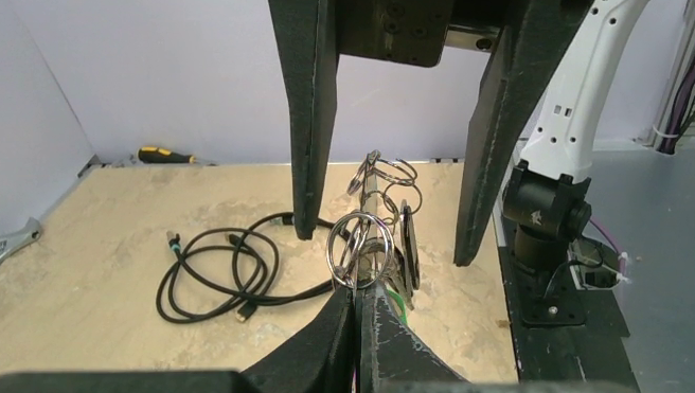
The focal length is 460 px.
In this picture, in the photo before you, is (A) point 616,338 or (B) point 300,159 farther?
(A) point 616,338

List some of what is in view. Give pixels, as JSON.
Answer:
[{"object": "keyring", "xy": [359, 253]}, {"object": "loose black cable", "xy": [216, 271]}]

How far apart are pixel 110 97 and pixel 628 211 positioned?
0.874 metres

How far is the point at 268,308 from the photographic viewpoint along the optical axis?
1.837ft

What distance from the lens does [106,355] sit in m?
0.536

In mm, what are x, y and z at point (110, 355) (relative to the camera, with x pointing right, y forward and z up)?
(-269, 535, -182)

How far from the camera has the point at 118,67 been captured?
81.1 cm

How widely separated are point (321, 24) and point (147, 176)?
79.3 centimetres

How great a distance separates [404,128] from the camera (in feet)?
2.618

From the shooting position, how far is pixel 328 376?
0.248ft

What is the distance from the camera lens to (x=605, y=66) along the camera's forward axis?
39.5 cm

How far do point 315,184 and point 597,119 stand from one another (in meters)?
0.384

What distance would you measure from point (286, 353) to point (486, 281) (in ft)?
1.652

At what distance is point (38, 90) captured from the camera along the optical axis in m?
0.811

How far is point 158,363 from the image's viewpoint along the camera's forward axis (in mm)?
518

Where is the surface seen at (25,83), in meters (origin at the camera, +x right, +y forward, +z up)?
(-0.518, 0.787, 0.183)

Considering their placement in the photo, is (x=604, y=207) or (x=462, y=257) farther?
(x=604, y=207)

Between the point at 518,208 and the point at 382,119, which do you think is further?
the point at 382,119
